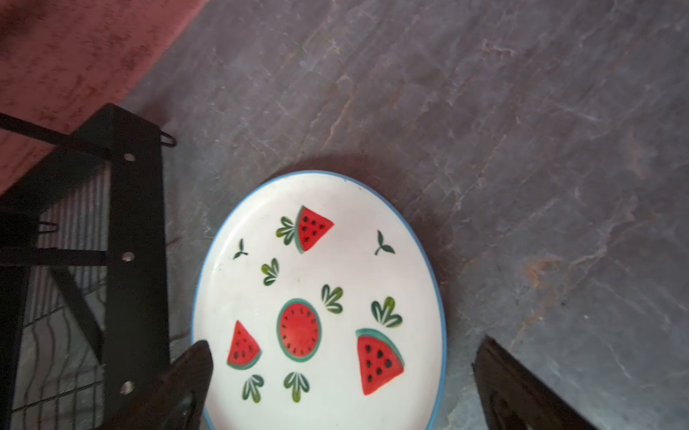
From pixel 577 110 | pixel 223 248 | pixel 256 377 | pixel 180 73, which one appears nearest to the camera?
pixel 577 110

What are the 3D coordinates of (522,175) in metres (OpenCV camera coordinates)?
(0.111, -0.024, 0.171)

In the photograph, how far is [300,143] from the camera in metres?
0.24

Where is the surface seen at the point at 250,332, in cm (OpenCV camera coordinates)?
(-7.7, 8.9, 22.3)

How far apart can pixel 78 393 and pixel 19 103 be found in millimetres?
382

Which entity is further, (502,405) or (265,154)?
(265,154)

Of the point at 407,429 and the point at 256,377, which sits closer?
the point at 407,429

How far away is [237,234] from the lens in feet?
0.79

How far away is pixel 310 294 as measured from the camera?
208mm

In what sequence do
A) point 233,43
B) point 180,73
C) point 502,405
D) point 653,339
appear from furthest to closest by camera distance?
point 180,73, point 233,43, point 653,339, point 502,405

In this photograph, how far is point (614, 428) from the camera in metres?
0.14

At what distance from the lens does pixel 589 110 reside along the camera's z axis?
0.16m

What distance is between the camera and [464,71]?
7.70 inches

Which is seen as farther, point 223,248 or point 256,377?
point 223,248

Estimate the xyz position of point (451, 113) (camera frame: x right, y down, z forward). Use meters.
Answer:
(0.077, -0.069, 0.195)

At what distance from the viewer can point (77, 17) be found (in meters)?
0.33

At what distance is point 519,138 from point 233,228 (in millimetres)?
228

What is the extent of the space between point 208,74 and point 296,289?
27.3cm

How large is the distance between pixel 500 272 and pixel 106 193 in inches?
17.07

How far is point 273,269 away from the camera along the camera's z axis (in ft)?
0.74

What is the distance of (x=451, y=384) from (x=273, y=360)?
0.414ft

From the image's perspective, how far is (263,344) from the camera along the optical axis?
21.6cm

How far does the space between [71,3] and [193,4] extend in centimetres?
13.7
